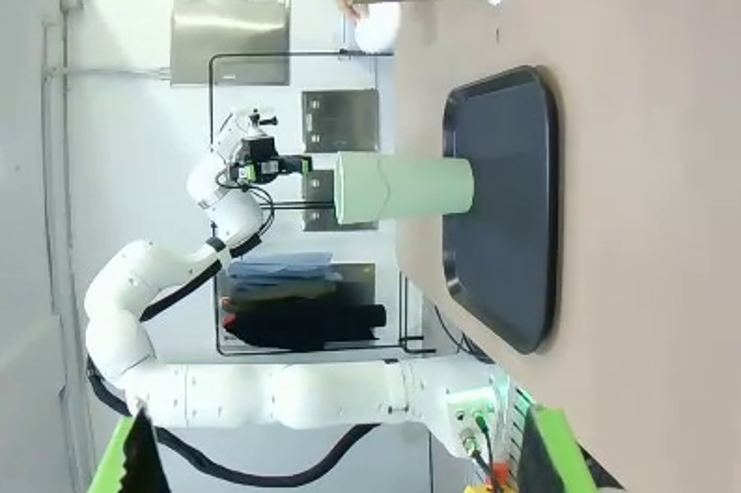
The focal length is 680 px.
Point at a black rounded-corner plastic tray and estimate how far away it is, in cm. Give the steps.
Position in the image: (499, 118)
Edge pixels: (501, 73), (501, 337)
Size in the image = 337 - 73 = 264 px
Physical size ≈ 26.5 cm
Distance from the camera = focal length · physical size / size in the image = 680 · 26.5 / 264 = 68.3 cm
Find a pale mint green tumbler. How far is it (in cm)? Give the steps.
Position in the image: (379, 187)
Edge pixels: (404, 157), (404, 217)
Size in the image = 217 - 157 = 60 px
Physical size ≈ 6.9 cm
Distance from the camera = focal length · physical size / size in the image = 680 · 6.9 / 60 = 78.2 cm
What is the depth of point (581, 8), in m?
0.485
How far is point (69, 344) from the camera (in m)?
4.253
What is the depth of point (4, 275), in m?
3.286
